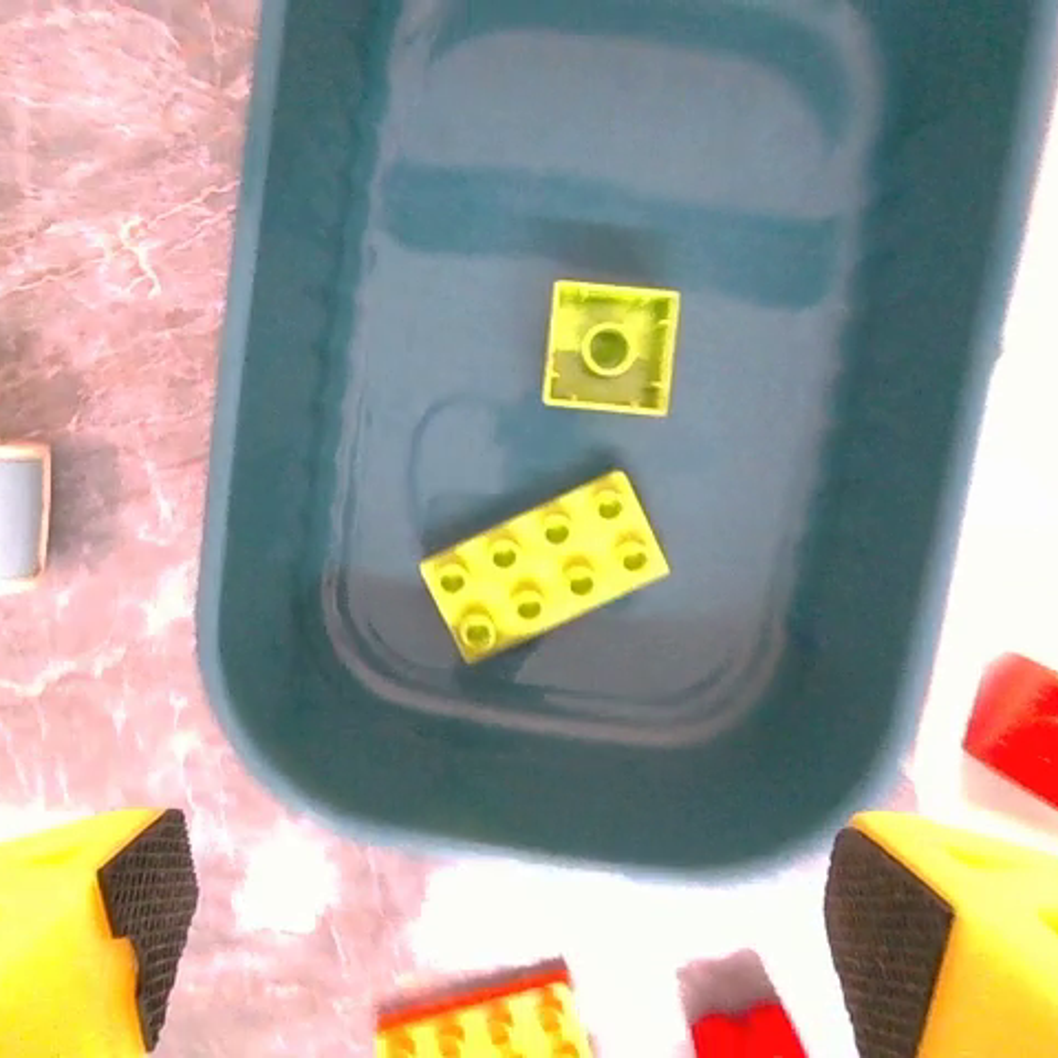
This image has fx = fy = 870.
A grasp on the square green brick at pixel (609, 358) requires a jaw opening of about 3 cm.
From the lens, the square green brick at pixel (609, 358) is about 23 cm away.
